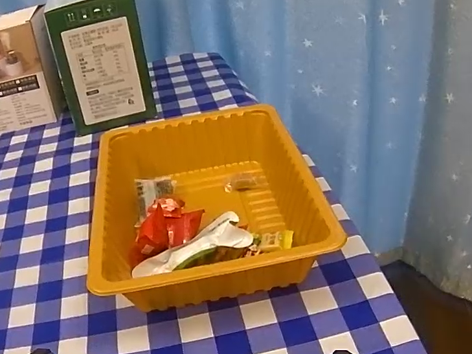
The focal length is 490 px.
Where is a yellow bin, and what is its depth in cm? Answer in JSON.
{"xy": [201, 150], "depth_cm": 58.4}
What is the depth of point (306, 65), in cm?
95.5
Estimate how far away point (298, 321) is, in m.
0.403
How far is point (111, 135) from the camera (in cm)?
56.9
